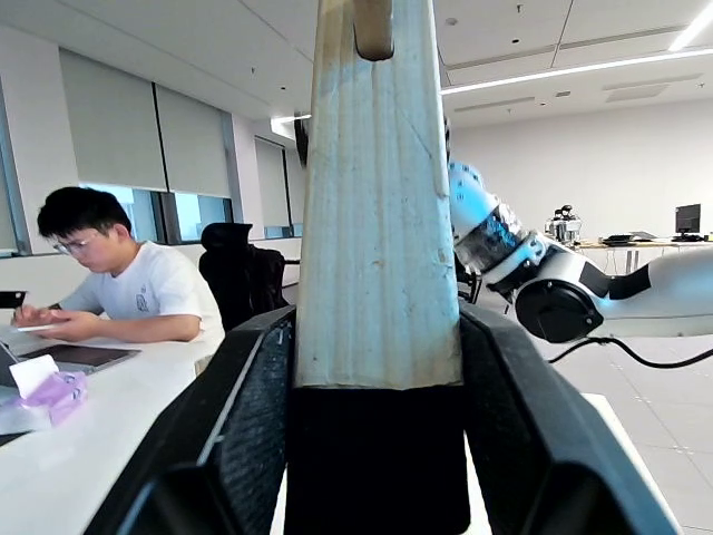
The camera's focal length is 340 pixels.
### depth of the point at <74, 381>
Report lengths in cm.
That's 63.6 cm.

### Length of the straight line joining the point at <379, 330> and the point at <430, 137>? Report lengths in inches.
Somewhere around 2.1 in.

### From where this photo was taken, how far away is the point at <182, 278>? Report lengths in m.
That's 1.090 m.

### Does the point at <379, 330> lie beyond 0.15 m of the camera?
no

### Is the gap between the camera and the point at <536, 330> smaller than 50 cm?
yes

